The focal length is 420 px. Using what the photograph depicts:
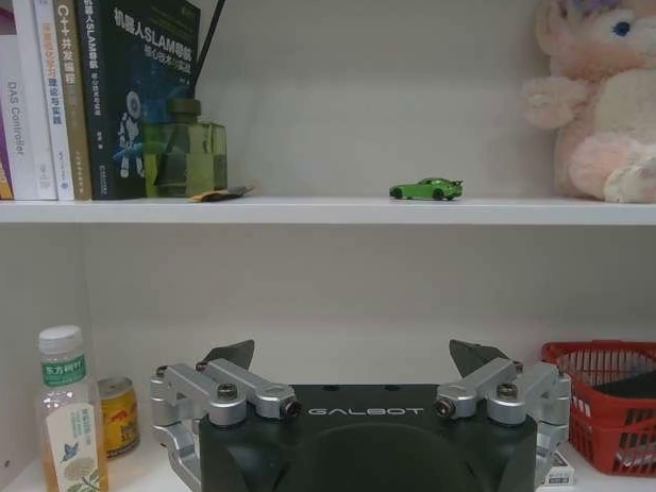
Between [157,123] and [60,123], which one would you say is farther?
[157,123]

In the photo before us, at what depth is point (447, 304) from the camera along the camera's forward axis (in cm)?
65.4

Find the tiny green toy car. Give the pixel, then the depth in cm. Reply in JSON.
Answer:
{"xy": [426, 189], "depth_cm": 46.1}

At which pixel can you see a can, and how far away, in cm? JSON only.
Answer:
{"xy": [120, 414], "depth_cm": 55.2}

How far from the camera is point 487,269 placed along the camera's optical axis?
0.643 m

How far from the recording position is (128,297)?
66.4 centimetres

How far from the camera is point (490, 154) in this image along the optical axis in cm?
61.6

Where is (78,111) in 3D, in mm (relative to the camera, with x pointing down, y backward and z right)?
(-140, -436, -260)

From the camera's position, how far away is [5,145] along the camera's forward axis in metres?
0.450

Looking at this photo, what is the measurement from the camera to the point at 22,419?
0.531 m

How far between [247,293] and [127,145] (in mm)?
285

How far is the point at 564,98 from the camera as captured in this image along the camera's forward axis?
494 millimetres

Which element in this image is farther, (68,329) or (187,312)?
(187,312)

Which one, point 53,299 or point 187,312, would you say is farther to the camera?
point 187,312

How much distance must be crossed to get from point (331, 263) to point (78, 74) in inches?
15.57

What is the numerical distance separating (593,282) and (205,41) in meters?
0.653

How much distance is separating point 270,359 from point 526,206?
0.458 meters

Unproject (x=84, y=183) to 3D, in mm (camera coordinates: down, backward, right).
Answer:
(-67, -448, -261)

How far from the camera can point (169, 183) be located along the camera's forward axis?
509 millimetres

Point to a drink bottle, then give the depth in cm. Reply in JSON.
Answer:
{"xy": [67, 427], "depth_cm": 44.8}
